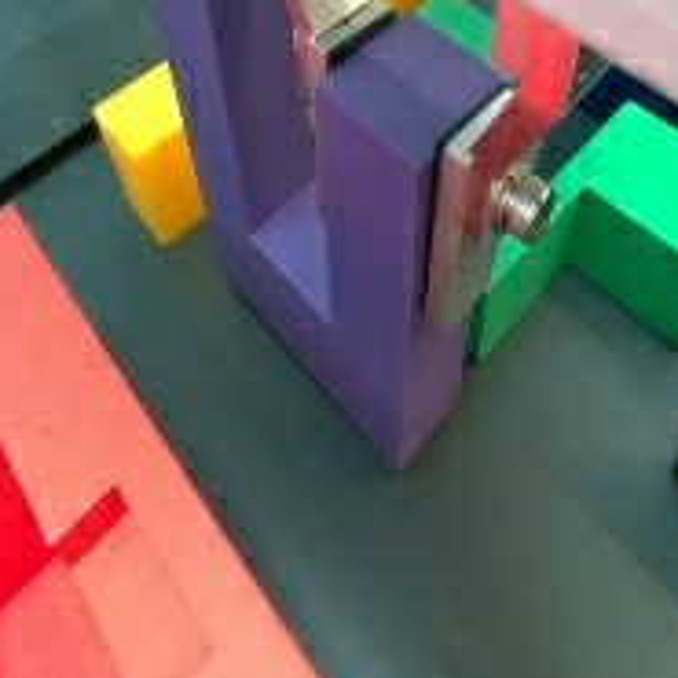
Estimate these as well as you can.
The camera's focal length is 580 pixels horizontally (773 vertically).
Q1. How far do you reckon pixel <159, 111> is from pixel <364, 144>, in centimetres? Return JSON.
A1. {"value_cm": 14.0}

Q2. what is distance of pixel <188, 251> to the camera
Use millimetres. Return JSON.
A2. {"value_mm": 252}

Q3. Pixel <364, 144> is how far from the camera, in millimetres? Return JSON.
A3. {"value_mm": 128}

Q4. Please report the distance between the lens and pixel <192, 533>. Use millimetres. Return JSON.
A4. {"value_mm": 129}

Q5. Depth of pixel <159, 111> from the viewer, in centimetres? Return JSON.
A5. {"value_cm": 23.8}

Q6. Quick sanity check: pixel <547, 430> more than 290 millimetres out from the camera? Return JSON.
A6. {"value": false}

